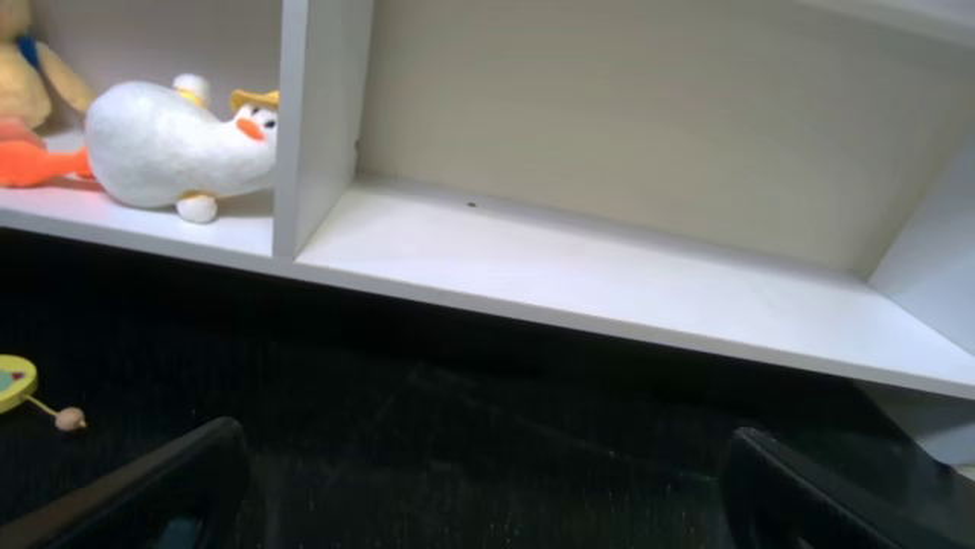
The side offset from the fingertips to the rattle seen at (23, 380) works out to 25.8 cm left.
In the wrist camera view, aligning the jaws with the white duck seen at (168, 145) takes a move of 18.9 cm left and 0.5 cm up.
The remaining forward travel before the fingers are even with the rattle seen at (23, 380) is 13.7 cm.
Along the camera's viewing axis, the white duck seen at (168, 145) is 28.9 cm out.
